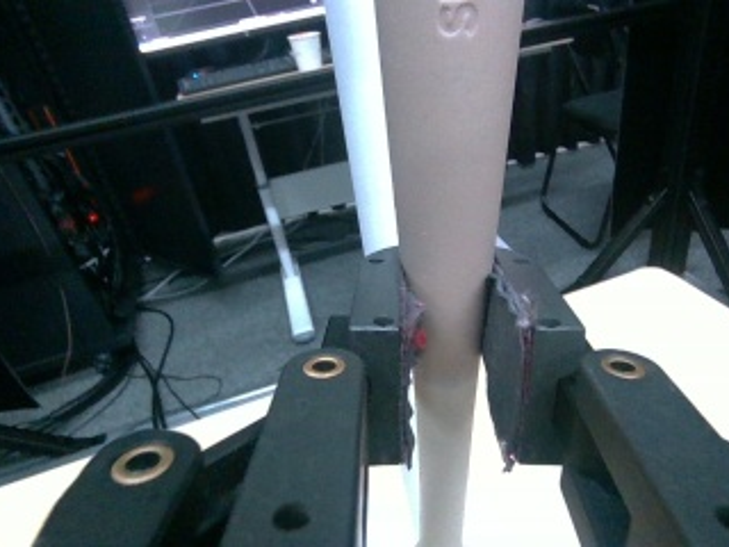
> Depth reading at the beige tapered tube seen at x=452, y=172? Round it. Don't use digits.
eight centimetres
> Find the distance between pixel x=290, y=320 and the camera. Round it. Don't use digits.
one hundred forty-five centimetres
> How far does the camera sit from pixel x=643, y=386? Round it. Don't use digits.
six centimetres
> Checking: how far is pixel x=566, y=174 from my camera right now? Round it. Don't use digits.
two hundred thirteen centimetres
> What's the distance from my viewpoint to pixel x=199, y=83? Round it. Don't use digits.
one hundred twenty-one centimetres
